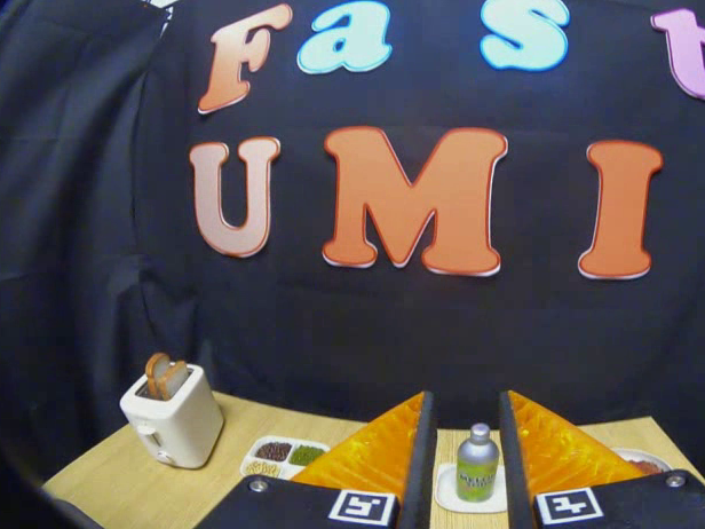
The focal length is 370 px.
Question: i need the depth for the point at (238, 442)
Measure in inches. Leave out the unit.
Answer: 26.3

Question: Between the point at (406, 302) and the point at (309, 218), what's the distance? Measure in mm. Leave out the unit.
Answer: 281

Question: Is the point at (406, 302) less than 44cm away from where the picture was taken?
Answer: no

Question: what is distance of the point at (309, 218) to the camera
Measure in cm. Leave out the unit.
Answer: 77.8

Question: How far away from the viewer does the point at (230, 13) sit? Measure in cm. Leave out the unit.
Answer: 75.9

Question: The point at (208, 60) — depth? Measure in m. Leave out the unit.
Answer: 0.806

